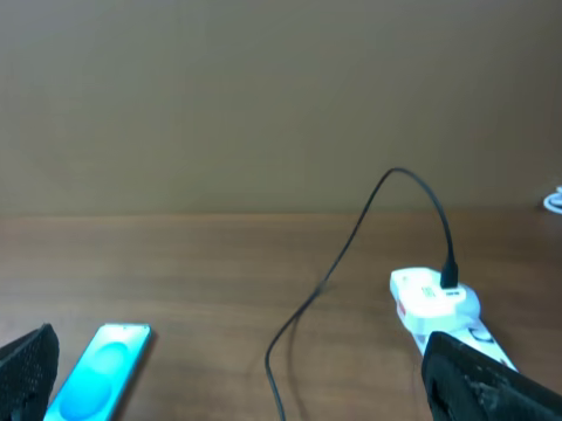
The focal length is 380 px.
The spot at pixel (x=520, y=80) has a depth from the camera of 0.549 meters.
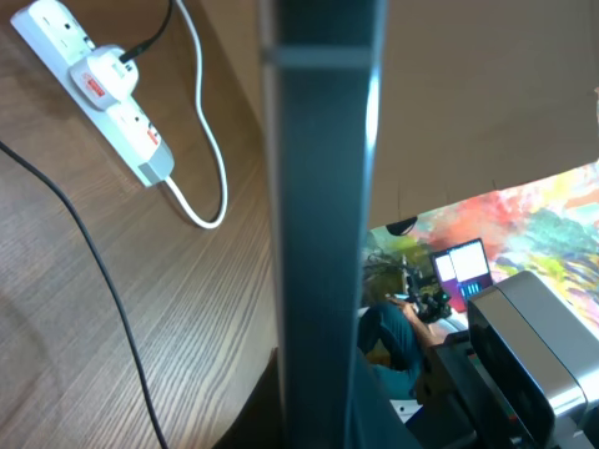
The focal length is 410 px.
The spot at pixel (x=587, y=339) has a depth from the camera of 0.105 meters.
